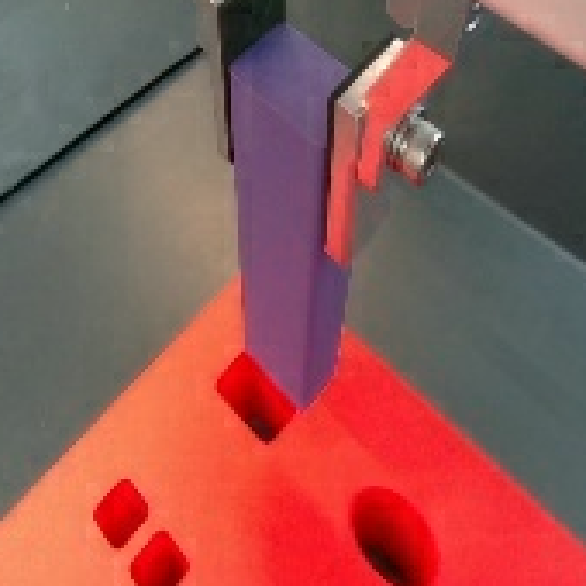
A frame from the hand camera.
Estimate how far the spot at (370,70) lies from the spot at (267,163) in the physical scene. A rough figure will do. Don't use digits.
Three centimetres
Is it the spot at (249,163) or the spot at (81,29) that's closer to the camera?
The spot at (249,163)
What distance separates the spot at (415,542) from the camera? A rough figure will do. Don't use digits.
Twenty-three centimetres
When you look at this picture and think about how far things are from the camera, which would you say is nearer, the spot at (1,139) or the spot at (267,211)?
The spot at (267,211)
